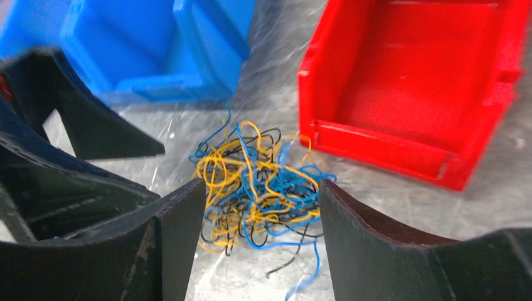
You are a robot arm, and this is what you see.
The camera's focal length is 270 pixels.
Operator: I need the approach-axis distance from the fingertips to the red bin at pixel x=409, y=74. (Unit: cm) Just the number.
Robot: 12.3
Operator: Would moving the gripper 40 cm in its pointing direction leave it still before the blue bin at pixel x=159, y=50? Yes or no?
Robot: No
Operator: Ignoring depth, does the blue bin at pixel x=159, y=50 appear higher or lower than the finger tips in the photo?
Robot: Higher
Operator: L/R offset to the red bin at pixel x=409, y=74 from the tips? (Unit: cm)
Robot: right: 12.7
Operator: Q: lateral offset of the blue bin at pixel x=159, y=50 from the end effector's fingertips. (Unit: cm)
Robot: left: 14.5
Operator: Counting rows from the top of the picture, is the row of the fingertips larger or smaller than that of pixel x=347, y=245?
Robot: Smaller
